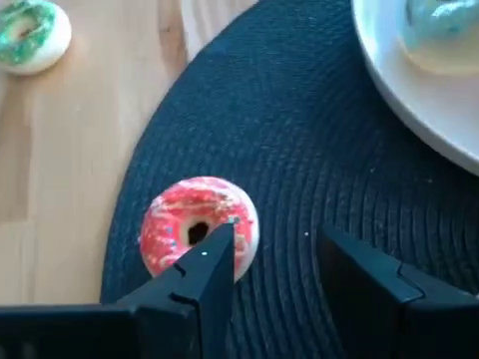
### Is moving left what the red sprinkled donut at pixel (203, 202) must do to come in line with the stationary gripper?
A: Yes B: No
B

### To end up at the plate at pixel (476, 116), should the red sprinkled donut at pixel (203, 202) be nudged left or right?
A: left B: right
B

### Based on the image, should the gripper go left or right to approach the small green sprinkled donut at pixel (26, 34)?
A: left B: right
A

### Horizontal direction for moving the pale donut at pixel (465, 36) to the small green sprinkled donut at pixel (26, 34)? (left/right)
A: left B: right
A

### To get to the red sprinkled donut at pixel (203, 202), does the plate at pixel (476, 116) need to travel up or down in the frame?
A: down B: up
A

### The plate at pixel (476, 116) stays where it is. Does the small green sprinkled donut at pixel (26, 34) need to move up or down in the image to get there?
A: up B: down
B

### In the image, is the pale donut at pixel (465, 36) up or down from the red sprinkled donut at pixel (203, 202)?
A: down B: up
B

